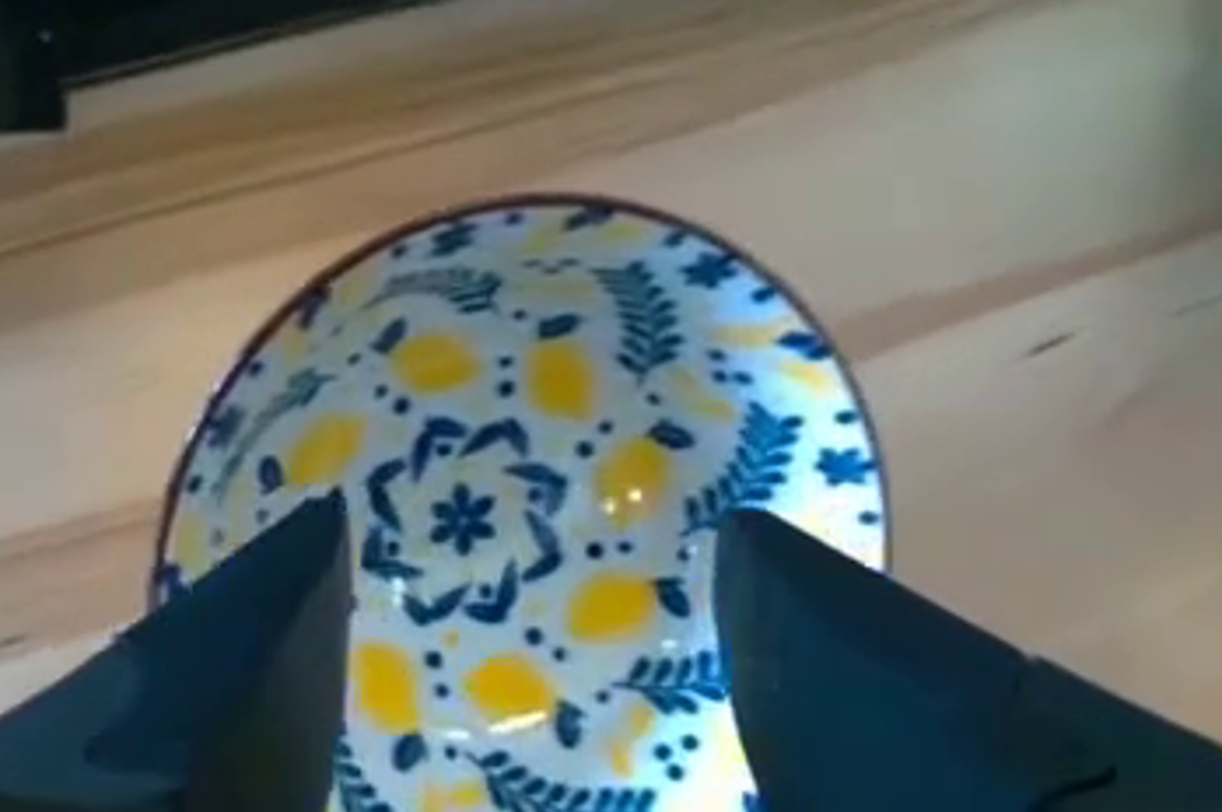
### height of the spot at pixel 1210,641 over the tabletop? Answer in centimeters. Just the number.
0.0

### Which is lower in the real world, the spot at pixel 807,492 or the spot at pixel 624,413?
spot at pixel 624,413

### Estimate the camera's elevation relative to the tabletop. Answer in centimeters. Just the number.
21.2

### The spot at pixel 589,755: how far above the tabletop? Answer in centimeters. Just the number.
3.1

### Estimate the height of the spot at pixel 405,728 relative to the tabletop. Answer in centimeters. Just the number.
2.1

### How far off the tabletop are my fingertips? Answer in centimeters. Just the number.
11.2

